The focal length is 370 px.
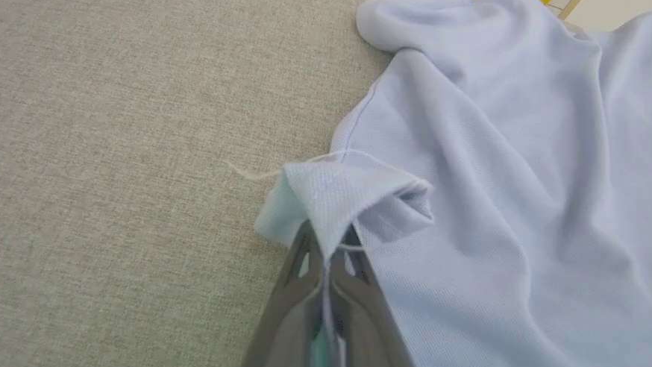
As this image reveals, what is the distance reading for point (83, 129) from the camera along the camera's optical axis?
0.574ft

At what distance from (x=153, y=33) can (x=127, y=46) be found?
0.061 feet

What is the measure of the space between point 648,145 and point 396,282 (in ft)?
0.718

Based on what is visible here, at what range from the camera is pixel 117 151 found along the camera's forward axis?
172 millimetres

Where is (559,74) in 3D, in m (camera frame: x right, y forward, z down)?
(0.159, 0.254, -0.074)

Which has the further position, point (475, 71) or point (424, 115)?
point (475, 71)

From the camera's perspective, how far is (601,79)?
26.7cm

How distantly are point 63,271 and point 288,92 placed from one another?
5.60 inches

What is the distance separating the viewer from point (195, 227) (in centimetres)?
16.0

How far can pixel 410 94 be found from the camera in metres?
0.212

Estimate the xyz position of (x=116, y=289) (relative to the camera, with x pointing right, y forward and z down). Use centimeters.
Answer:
(-8.5, 14.1, 4.3)

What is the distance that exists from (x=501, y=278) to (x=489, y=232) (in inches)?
0.86

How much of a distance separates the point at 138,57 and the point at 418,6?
17.7 centimetres

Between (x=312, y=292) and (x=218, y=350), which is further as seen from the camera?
(x=218, y=350)

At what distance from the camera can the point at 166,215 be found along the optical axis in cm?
16.1

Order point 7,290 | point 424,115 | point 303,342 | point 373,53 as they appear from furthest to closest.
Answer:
point 373,53
point 424,115
point 7,290
point 303,342

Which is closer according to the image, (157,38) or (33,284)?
(33,284)

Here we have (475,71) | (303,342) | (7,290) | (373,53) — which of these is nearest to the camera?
(303,342)

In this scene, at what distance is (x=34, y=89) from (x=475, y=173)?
232mm

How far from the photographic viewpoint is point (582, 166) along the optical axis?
0.697ft

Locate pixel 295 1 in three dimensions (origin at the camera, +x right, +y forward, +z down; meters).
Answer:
(-0.022, 0.264, -0.129)

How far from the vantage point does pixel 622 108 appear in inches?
10.04

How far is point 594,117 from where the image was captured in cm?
22.7
